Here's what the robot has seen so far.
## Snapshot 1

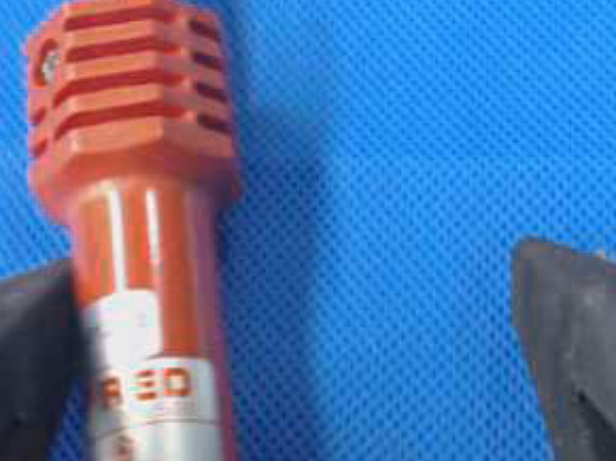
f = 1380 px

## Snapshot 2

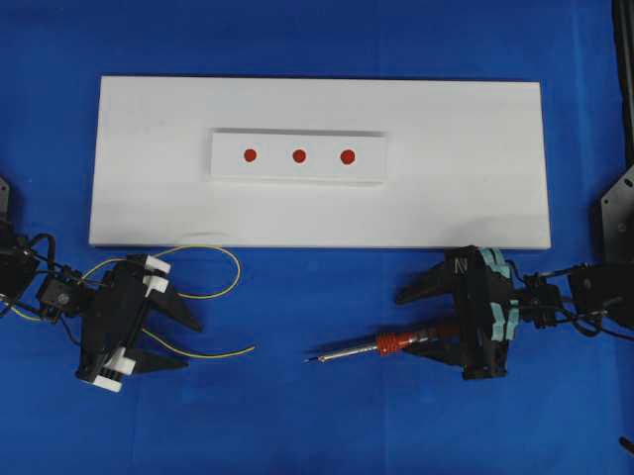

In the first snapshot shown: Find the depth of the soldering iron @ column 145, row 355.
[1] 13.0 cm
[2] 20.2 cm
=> 1
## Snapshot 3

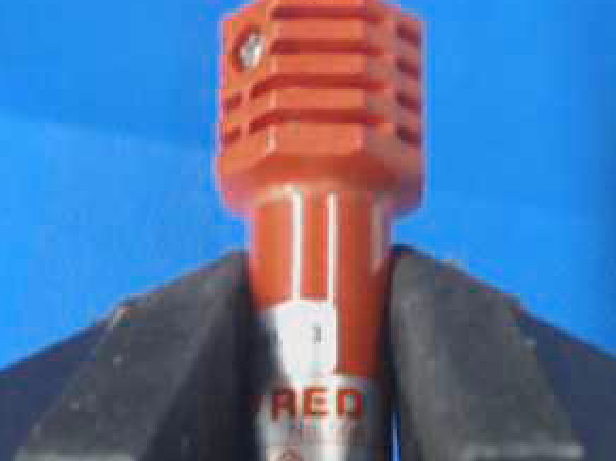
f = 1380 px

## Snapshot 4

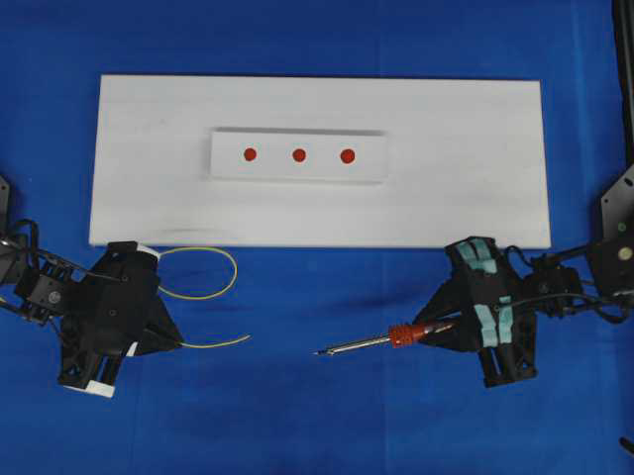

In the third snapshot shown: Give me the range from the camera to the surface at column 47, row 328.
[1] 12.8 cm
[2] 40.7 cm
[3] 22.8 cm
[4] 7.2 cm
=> 3
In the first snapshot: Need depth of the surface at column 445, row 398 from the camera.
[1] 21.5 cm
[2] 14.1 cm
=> 2
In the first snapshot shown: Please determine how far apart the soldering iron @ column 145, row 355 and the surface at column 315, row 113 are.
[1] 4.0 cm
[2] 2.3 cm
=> 1
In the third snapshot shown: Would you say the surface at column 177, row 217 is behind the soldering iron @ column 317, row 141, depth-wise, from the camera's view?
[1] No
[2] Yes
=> 2
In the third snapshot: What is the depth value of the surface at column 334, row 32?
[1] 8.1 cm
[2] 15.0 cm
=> 2
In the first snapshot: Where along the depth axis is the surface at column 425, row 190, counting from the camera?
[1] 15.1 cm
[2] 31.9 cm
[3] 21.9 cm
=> 1
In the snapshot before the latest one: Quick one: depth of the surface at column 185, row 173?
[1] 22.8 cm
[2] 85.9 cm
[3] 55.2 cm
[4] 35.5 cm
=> 1
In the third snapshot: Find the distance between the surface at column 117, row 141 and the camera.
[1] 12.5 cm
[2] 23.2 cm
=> 2
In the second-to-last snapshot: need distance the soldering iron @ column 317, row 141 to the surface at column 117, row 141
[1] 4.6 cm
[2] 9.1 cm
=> 2
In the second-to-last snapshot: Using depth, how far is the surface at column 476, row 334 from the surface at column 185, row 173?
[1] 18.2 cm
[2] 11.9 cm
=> 2
